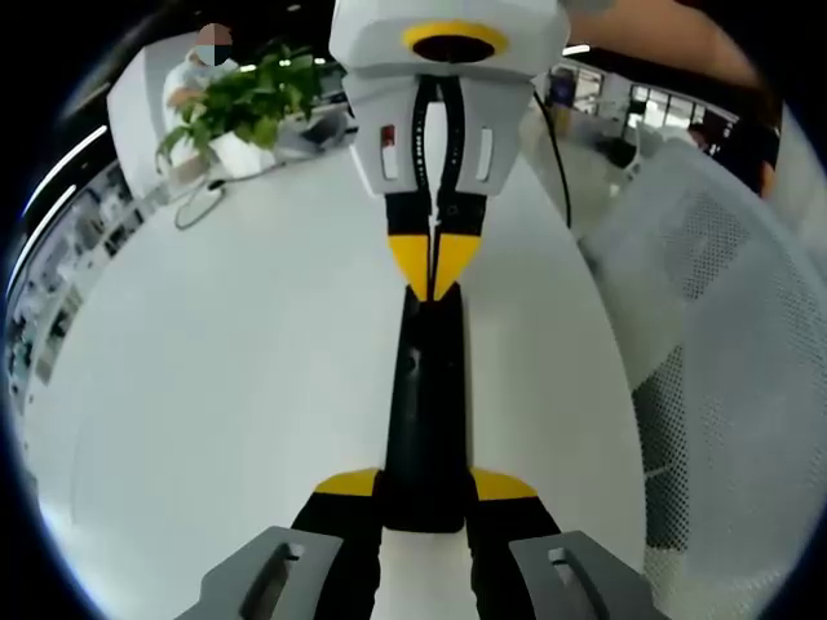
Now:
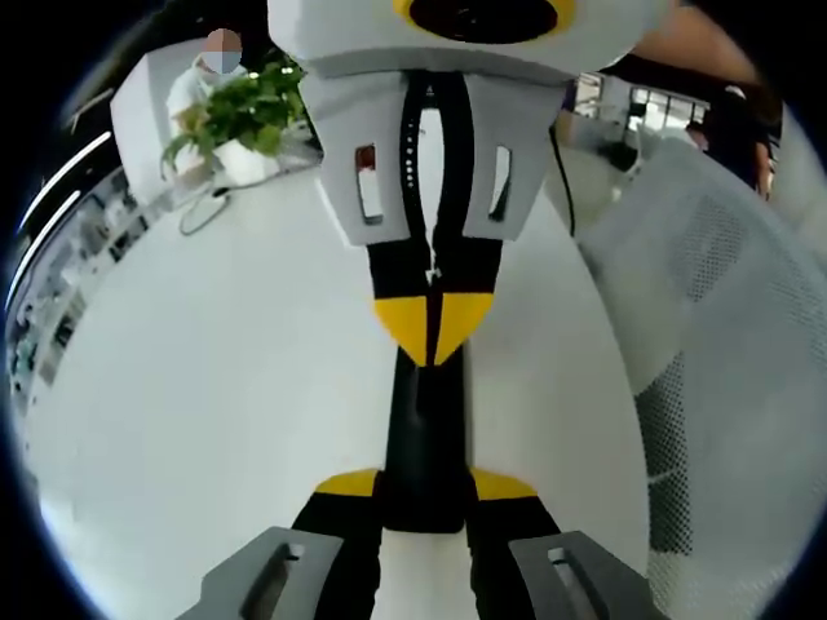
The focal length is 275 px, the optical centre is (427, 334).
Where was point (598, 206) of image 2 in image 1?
[598, 204]
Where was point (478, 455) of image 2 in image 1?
[478, 456]
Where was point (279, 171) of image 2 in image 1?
[275, 163]
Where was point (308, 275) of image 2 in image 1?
[305, 270]
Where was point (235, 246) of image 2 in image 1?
[231, 239]
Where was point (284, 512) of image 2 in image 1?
[285, 513]
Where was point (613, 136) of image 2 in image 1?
[611, 132]
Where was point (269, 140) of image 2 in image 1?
[265, 132]
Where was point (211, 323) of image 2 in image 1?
[206, 319]
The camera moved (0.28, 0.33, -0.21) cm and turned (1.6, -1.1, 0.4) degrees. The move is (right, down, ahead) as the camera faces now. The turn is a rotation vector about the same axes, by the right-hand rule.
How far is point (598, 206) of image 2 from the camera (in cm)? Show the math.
Match in image 1: (598, 204)
Lens distortion: too large to triangulate
Depth by eye ≈ 169.6 cm
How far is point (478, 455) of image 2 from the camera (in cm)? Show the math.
Match in image 1: (478, 456)
Lens distortion: too large to triangulate
Depth by eye ≈ 12.7 cm
